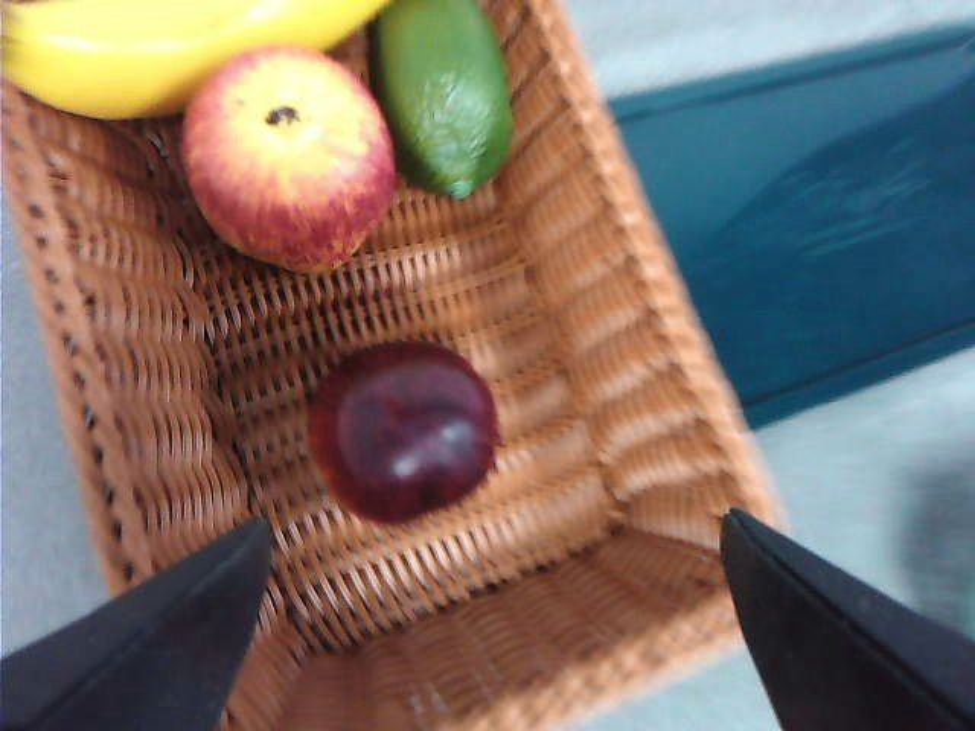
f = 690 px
- which way in the cam pic up or down so the jaws face the green fruit
a. up
b. down
- a.
- What movement along the gripper's own three axes takes its tips to the red-yellow apple?
a. right 0.065 meters, down 0.057 meters and forward 0.119 meters
b. left 0.065 meters, up 0.057 meters and forward 0.119 meters
c. right 0.065 meters, up 0.057 meters and forward 0.119 meters
d. left 0.065 meters, down 0.057 meters and forward 0.119 meters
- b.
- How far should you strafe to line up with the wicker basket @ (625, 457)?
a. right 0.047 meters
b. left 0.047 meters
- a.
- Need the left-right offset of the dark maroon plum wrt the fingertips.
a. left 0.030 meters
b. right 0.030 meters
- a.
- How much should the end effector move right or left, up or down, and forward or back to get to the banana?
a. right 0.112 meters, down 0.089 meters and forward 0.141 meters
b. left 0.112 meters, down 0.089 meters and forward 0.141 meters
c. right 0.112 meters, up 0.089 meters and forward 0.141 meters
d. left 0.112 meters, up 0.089 meters and forward 0.141 meters
- d.
- Estimate the camera's range to the dark maroon plum.
a. 0.300 meters
b. 0.435 meters
c. 0.208 meters
- c.
